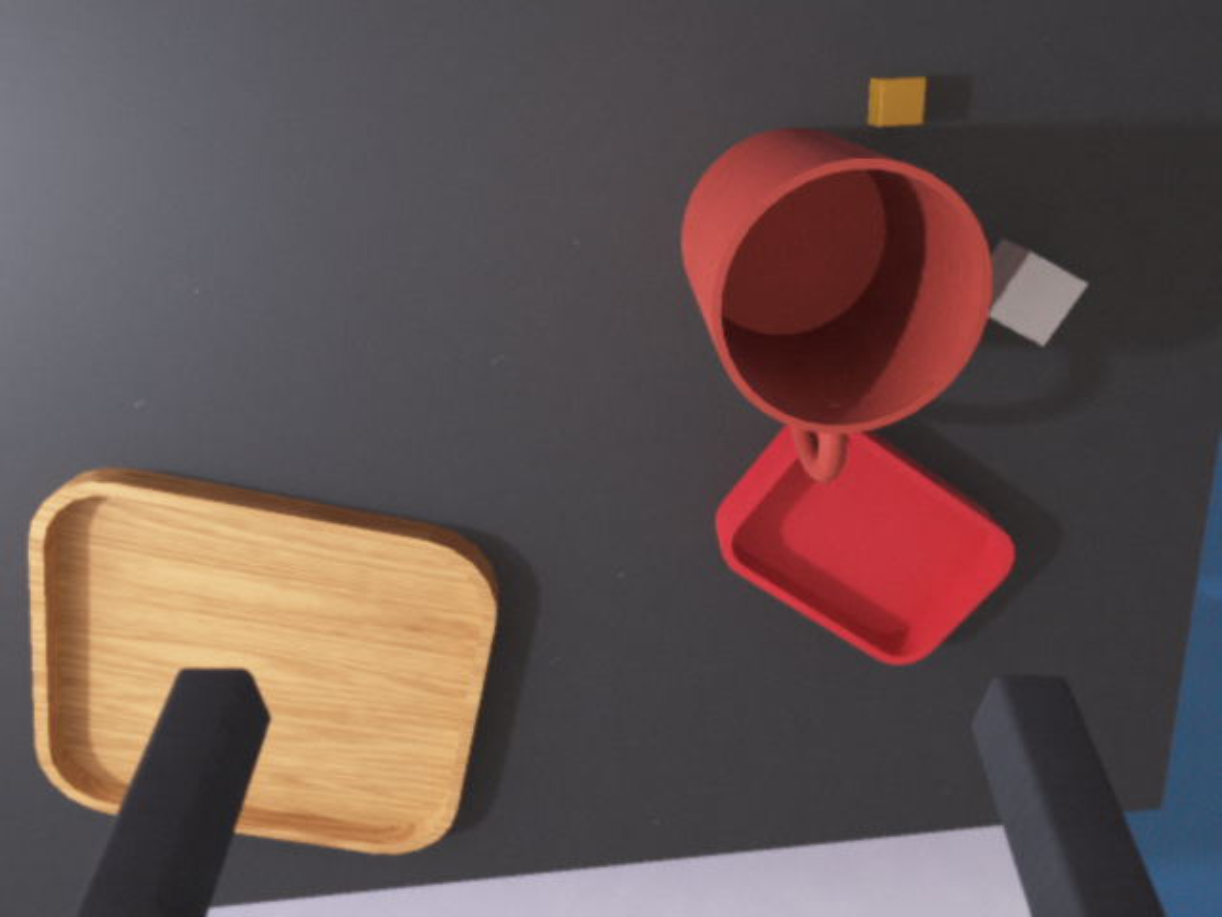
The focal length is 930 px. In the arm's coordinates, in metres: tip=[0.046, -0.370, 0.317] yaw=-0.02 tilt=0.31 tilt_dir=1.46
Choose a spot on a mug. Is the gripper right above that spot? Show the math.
Mug: at (835, 283)
Going straight down, the gripper lands at: (601, 232)
Offset right in the picture ≈ 0.100 m
Offset up in the picture ≈ -0.021 m
Picture right, in the arm's axes = (cos(yaw), sin(yaw)) = (cos(-0.02), sin(-0.02)) = (1.000, -0.020)
Picture up, in the arm's axes = (-sin(yaw), cos(yaw)) = (0.020, 1.000)
Move = offset right × picture right + offset up × picture up = 0.100 × (1.000, -0.020) + (-0.021) × (0.020, 1.000) = (0.100, -0.023) m
Goal = tip + move = (0.046, -0.370) + (0.100, -0.023) = (0.146, -0.393) m
Distance to move = √(0.100² + (-0.023)²) = 0.103 m
Lined up (within 0.02 m)? 0.103 ≥ 0.02, so no
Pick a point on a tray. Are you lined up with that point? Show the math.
Tray: at (863, 545)
Going straight down, the gripper lands at: (601, 232)
Offset right in the picture ≈ 0.128 m
Offset up in the picture ≈ -0.150 m
Picture right, in the arm's axes = (cos(yaw), sin(yaw)) = (cos(-0.02), sin(-0.02)) = (1.000, -0.020)
Picture up, in the arm's axes = (-sin(yaw), cos(yaw)) = (0.020, 1.000)
Move = offset right × picture right + offset up × picture up = 0.128 × (1.000, -0.020) + (-0.150) × (0.020, 1.000) = (0.125, -0.153) m
Goal = tip + move = (0.046, -0.370) + (0.125, -0.153) = (0.171, -0.523) m
Distance to move = √(0.125² + (-0.153)²) = 0.198 m
Lined up (within 0.02 m)? 0.198 ≥ 0.02, so no
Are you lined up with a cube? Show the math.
Cube: at (896, 100)
Going straight down, the gripper lands at: (601, 232)
Offset right in the picture ≈ 0.113 m
Offset up in the picture ≈ 0.052 m
Picture right, in the arm's axes = (cos(yaw), sin(yaw)) = (cos(-0.02), sin(-0.02)) = (1.000, -0.020)
Picture up, in the arm's axes = (-sin(yaw), cos(yaw)) = (0.020, 1.000)
Move = offset right × picture right + offset up × picture up = 0.113 × (1.000, -0.020) + 0.052 × (0.020, 1.000) = (0.114, 0.050) m
Goal = tip + move = (0.046, -0.370) + (0.114, 0.050) = (0.160, -0.320) m
Distance to move = √(0.114² + 0.050²) = 0.124 m
Lined up (within 0.02 m)? 0.124 ≥ 0.02, so no
